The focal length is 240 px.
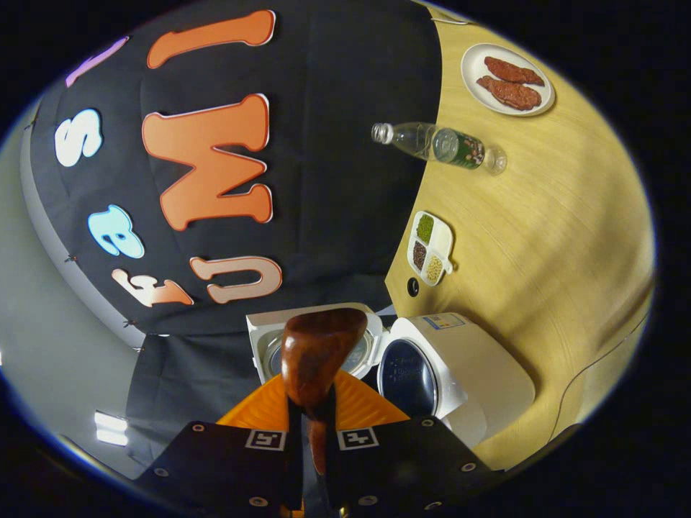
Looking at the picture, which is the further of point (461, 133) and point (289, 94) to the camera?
point (289, 94)

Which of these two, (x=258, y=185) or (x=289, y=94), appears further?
(x=258, y=185)

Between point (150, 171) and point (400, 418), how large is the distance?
24.91 inches

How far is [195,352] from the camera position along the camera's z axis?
2.830 ft

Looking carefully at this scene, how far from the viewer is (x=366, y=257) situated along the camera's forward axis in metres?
0.77

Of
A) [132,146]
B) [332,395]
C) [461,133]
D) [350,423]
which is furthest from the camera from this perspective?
[132,146]

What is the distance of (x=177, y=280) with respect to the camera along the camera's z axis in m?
0.63

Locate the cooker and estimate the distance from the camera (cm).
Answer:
(458, 374), 22.0 cm

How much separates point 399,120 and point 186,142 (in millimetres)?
466

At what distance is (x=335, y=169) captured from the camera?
1.634 feet

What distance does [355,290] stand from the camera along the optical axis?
900 mm

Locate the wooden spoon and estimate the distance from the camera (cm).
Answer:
(315, 356), 8.6 cm

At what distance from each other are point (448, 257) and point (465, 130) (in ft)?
1.01

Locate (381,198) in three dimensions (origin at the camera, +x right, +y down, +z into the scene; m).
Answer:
(0.100, -0.182, 0.593)

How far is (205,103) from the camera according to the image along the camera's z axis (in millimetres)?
296

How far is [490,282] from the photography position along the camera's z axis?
1.168 ft

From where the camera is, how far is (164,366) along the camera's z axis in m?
0.72

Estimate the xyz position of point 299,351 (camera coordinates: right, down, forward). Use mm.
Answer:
(-18, 42, 85)

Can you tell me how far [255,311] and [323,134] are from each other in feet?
2.52

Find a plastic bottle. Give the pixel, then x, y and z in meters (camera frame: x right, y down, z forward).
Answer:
(438, 144), at (0.126, -0.164, 0.247)
